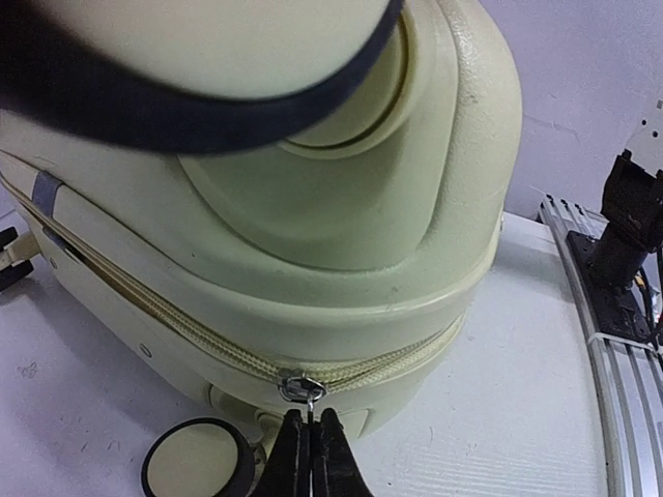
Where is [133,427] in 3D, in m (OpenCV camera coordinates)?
(-0.122, 0.118, 0.184)

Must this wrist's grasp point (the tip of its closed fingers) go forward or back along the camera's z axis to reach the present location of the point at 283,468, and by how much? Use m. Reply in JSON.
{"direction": "back", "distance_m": 0.029}

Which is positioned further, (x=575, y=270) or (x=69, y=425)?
(x=575, y=270)

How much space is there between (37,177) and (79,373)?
0.486 ft

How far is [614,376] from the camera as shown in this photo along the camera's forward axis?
22.2 cm

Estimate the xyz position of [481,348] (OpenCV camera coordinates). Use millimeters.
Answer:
(131, 87, 265)

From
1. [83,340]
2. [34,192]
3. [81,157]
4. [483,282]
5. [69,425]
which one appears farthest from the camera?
[483,282]

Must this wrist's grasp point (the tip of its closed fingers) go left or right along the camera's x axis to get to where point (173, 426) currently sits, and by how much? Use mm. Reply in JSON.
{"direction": "left", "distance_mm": 94}

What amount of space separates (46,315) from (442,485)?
1.102 feet

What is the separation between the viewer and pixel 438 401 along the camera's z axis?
8.79 inches

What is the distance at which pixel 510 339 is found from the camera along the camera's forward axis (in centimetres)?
27.3

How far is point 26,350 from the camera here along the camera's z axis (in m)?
0.21

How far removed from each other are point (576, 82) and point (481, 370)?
433mm

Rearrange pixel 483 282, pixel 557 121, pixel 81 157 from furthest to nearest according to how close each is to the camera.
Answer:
pixel 557 121, pixel 483 282, pixel 81 157

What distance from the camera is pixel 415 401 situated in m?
0.22

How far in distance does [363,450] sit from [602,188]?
531mm

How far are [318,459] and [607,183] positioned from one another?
37.8cm

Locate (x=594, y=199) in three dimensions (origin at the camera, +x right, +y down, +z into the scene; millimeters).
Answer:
(435, -71, 451)

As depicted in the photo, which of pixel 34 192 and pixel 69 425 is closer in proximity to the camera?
pixel 34 192

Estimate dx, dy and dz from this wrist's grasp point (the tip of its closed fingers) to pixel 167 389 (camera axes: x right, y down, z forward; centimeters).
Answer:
(-10.5, 4.7, 11.9)

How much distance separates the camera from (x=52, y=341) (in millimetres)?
223

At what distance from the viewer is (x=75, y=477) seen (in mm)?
144

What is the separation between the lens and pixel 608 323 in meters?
0.26

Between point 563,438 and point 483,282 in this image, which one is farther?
point 483,282

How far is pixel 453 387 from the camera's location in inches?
9.17

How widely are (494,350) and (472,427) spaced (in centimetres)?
8.0

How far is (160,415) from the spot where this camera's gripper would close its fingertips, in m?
0.16
